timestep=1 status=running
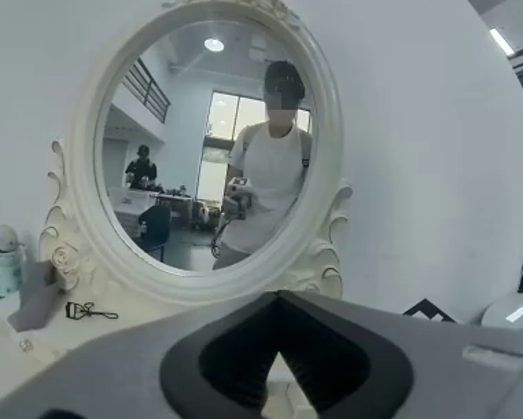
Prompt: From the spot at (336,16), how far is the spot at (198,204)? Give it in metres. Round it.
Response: 0.56

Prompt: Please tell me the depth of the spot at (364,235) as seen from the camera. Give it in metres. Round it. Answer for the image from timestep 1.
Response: 0.45

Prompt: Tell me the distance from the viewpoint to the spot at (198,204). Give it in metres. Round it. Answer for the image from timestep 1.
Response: 0.41

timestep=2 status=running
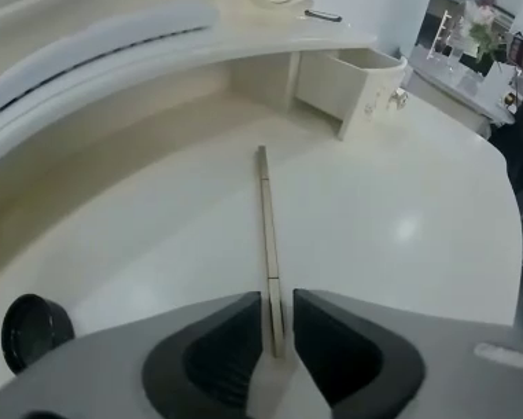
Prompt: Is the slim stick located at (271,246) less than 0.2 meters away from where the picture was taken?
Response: yep

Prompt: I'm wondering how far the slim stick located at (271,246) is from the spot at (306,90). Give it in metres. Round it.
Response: 0.18

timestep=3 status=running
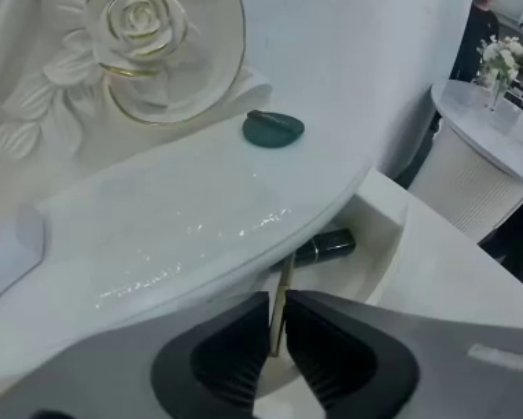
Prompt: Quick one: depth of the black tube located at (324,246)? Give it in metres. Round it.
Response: 0.17

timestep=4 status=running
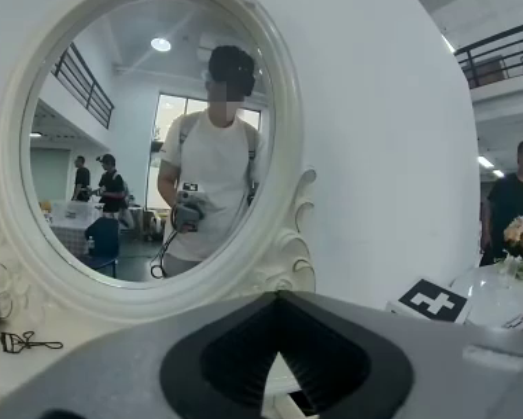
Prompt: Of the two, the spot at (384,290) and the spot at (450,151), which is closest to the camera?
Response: spot at (384,290)

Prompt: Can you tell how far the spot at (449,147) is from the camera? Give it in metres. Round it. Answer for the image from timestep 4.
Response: 0.71

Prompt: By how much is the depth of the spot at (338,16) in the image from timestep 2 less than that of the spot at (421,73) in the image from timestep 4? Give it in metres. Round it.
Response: 0.38

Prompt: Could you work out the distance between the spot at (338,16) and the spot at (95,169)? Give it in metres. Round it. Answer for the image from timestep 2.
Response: 0.37

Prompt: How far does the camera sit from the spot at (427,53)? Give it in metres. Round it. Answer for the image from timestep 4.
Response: 0.64

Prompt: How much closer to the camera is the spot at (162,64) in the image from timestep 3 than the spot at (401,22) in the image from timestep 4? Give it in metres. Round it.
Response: 0.44

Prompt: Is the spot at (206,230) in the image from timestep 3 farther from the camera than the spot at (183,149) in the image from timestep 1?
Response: nope

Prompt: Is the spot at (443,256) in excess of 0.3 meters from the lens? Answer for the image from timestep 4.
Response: yep

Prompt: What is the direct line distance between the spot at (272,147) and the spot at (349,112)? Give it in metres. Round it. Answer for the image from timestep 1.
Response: 0.19

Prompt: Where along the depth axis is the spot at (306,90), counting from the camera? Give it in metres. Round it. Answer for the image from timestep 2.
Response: 0.21

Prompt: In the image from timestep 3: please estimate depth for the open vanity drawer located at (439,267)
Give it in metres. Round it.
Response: 0.18

